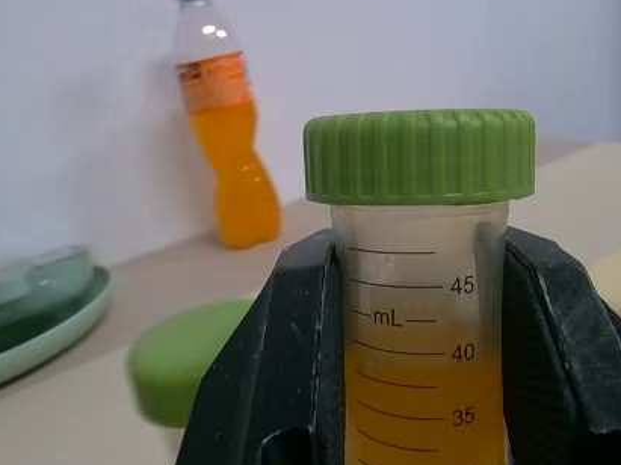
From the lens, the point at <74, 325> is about 44 cm away.
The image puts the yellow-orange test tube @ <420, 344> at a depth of 8 cm.
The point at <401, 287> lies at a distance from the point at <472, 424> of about 2 cm.
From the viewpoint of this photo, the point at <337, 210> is 9 cm away.
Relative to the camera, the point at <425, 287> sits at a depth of 8 cm.
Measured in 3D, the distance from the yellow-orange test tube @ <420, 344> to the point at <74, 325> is 40 cm.
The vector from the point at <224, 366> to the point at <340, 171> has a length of 3 cm.
